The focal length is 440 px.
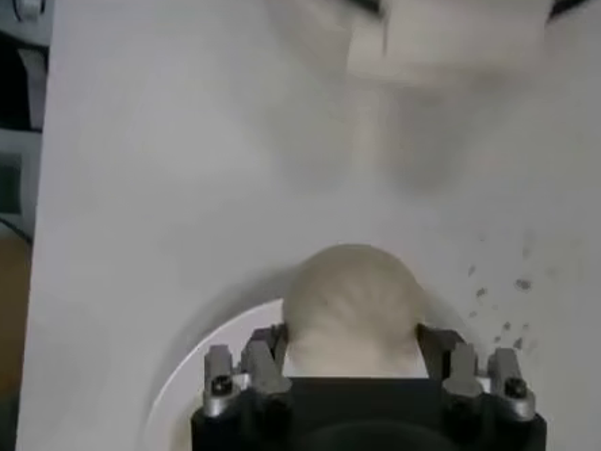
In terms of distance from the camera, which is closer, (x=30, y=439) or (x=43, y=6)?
(x=30, y=439)

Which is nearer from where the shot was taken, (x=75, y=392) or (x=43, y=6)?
(x=75, y=392)

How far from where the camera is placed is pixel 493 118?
0.404 metres

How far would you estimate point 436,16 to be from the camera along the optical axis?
0.687 ft

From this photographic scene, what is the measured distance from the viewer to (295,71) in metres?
0.409

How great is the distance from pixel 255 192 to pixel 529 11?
26.1cm

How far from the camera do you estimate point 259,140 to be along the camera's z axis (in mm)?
407

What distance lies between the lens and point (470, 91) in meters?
0.406

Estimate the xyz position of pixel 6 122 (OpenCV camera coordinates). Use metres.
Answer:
(-0.549, -0.192, 0.867)

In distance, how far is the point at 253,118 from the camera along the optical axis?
0.408 m

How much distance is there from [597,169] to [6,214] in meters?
1.038

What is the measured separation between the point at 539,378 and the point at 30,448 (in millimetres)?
460

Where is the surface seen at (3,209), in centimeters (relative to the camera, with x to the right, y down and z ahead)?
(-60.4, -3.3, 94.5)

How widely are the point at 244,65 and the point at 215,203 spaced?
12.9cm

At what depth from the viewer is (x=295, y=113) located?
408 mm

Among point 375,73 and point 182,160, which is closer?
point 375,73

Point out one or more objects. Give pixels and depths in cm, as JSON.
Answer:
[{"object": "baozi", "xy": [352, 309], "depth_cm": 22.2}]

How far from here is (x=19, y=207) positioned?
0.942 metres
